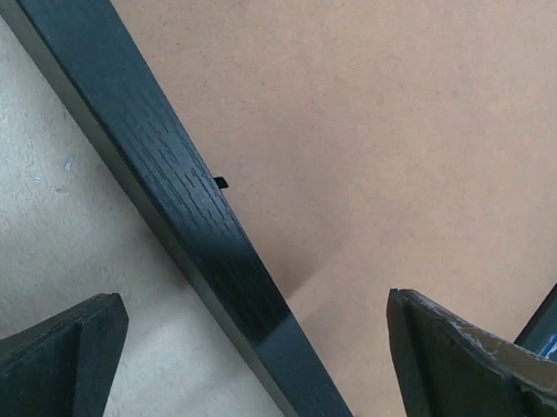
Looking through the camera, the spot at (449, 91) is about 19.6 cm away.
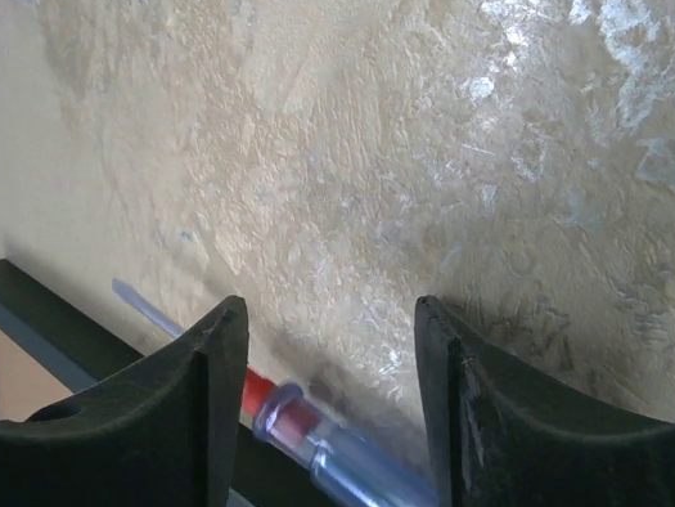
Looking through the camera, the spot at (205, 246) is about 20.8 cm away.
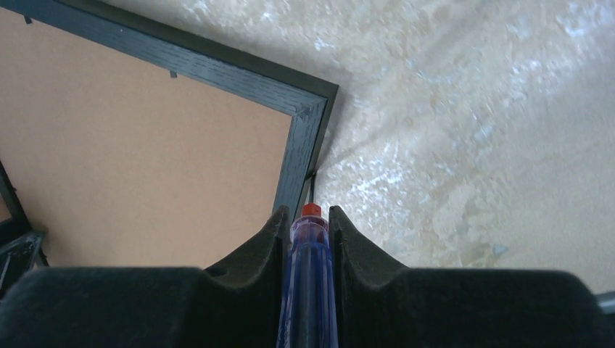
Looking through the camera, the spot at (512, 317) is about 3.1 cm away.
